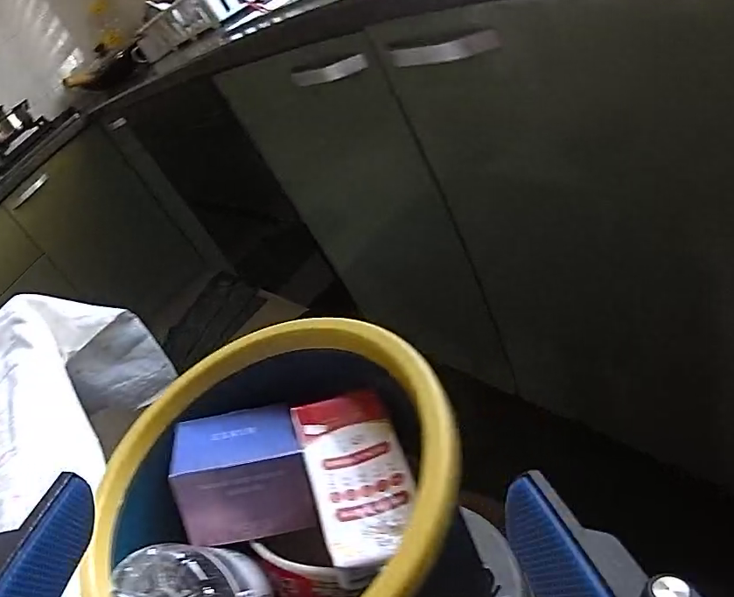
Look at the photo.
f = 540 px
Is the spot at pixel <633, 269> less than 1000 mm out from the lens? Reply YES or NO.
YES.

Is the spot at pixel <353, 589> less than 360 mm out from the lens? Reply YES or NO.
YES.

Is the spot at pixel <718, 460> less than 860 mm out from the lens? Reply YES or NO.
YES.

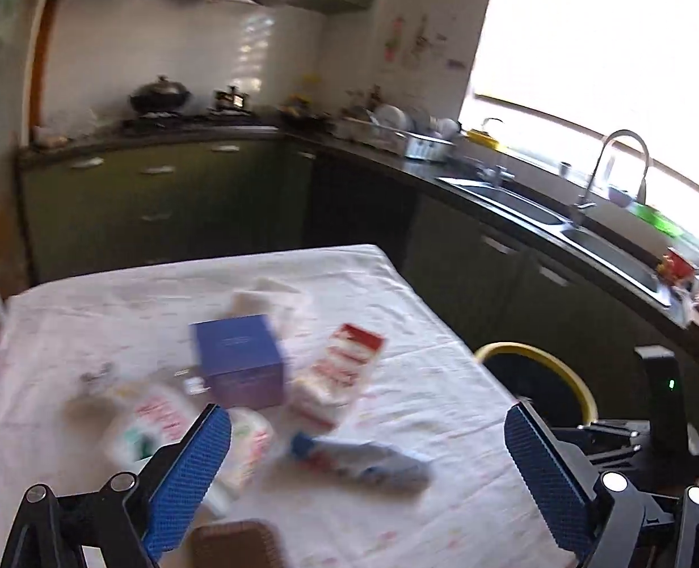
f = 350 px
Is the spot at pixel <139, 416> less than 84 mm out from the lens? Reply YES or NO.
NO.

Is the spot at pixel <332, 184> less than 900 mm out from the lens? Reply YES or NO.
NO.

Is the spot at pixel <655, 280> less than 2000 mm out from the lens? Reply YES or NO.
YES.

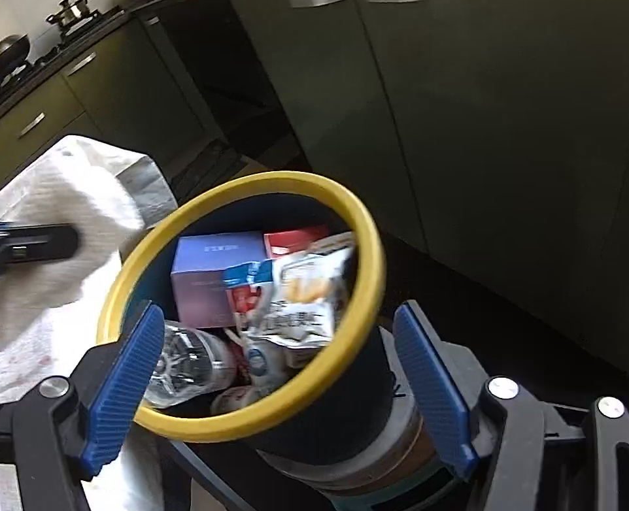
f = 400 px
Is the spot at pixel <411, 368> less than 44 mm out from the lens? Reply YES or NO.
NO.

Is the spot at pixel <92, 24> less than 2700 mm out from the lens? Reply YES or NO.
YES.

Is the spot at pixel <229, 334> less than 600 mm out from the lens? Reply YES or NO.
YES.

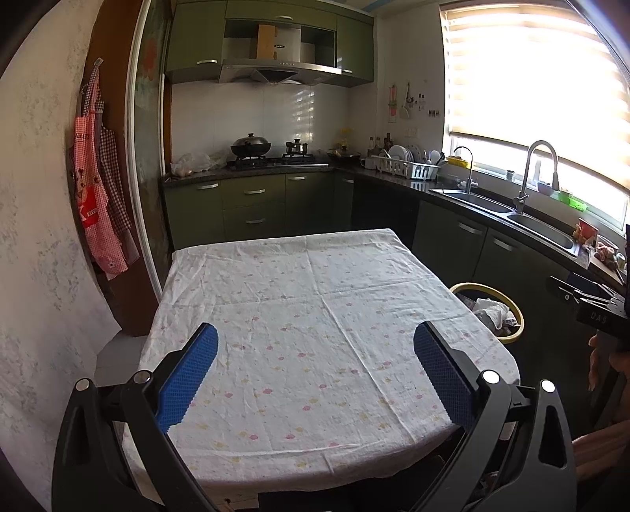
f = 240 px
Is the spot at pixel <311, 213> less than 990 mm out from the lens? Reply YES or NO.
NO.

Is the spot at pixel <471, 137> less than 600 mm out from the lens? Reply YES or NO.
NO.

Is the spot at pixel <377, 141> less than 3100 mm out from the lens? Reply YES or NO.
YES.

